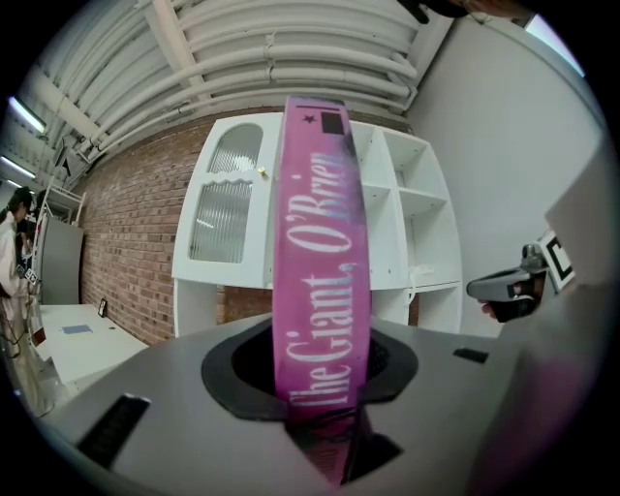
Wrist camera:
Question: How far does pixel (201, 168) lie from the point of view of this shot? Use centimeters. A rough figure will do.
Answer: Roughly 40 cm

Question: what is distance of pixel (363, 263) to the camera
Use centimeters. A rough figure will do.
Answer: Roughly 6 cm

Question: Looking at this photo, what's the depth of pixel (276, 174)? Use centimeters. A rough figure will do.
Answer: Roughly 42 cm

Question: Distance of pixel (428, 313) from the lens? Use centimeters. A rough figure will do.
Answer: Roughly 53 cm

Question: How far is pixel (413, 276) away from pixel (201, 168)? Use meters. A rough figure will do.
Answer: Roughly 0.78 m

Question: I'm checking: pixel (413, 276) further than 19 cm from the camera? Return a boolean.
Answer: True

